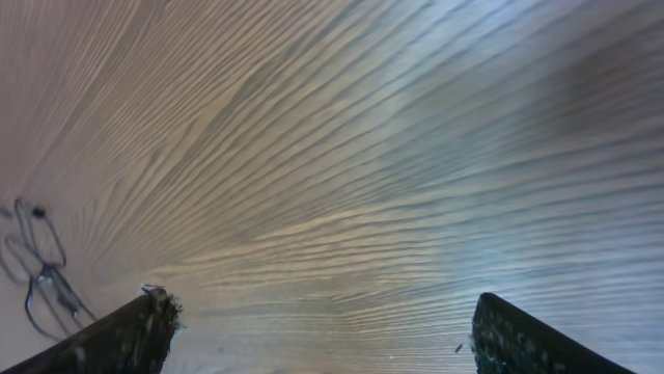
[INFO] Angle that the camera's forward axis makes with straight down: 38 deg
